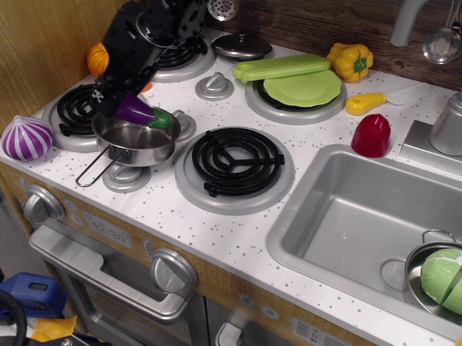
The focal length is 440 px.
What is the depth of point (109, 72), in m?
0.40
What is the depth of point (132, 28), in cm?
39.6
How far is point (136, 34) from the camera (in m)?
0.40
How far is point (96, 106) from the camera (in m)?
0.46
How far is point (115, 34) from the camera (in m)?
0.41
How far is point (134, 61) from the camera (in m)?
0.42
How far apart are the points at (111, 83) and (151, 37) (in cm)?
5.6
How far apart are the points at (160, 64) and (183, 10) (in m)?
0.10
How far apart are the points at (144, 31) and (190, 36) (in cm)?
4.3
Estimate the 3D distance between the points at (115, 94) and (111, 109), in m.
0.02
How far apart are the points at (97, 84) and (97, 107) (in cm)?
3.8
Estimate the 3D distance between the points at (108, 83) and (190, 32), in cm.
8.8
